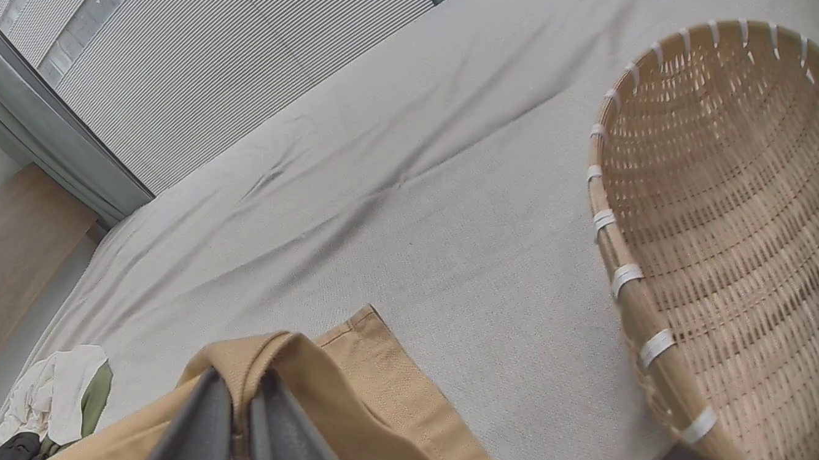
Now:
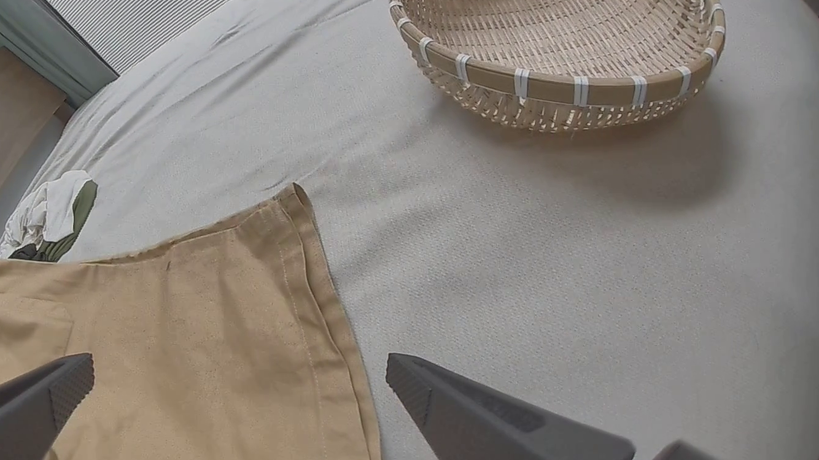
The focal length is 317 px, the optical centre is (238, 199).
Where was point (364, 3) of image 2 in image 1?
[458, 155]
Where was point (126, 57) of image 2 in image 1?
[162, 177]
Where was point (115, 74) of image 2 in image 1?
[149, 196]
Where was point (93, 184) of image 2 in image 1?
[107, 372]
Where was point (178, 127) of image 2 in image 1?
[211, 328]
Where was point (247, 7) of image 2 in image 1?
[291, 134]
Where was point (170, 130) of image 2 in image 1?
[201, 328]
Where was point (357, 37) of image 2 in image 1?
[473, 223]
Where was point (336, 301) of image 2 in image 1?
out of view
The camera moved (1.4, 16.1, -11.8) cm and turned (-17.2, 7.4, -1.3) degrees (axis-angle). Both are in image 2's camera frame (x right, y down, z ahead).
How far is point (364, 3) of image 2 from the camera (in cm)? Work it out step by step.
Match in image 1: (458, 155)
Lens distortion: too large to triangulate
Depth by eye ≈ 41.2 cm
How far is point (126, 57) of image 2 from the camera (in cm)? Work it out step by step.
Match in image 1: (162, 177)
Lens distortion: too large to triangulate
Depth by eye ≈ 129.7 cm
